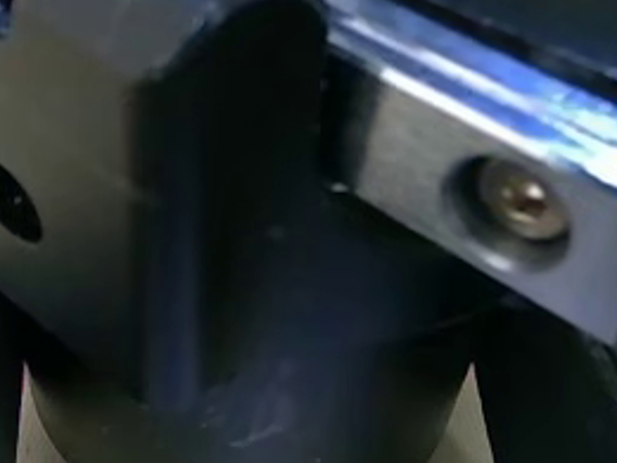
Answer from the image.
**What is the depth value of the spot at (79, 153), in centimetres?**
Around 5.1 cm

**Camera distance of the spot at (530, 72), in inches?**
Around 2.3 in

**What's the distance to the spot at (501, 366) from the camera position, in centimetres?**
Around 8.5 cm

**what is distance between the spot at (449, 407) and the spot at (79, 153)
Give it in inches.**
Around 2.0 in

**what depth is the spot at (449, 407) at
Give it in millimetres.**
Around 90 mm

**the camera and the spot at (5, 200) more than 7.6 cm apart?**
Nope

